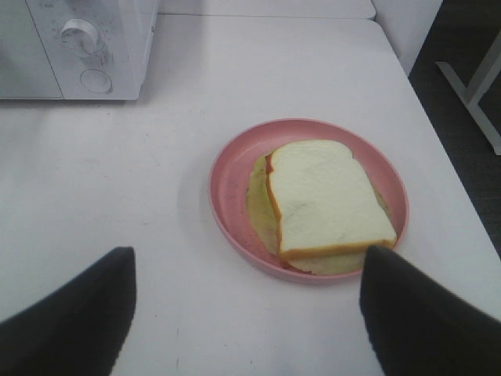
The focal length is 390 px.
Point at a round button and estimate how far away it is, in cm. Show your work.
Location: (96, 81)
Edges: (81, 81), (111, 81)
Size in pixels = 111 - 81 = 30 px
Physical size ≈ 3.6 cm
Depth = focal length · physical size / size in pixels = 390 · 3.6 / 30 = 46.8 cm
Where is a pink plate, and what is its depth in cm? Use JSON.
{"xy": [233, 164], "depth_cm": 45.1}
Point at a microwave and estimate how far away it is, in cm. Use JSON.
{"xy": [66, 48], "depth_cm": 44.5}
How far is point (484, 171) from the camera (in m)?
1.434
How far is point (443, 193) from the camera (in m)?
0.457
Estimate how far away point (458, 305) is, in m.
0.085
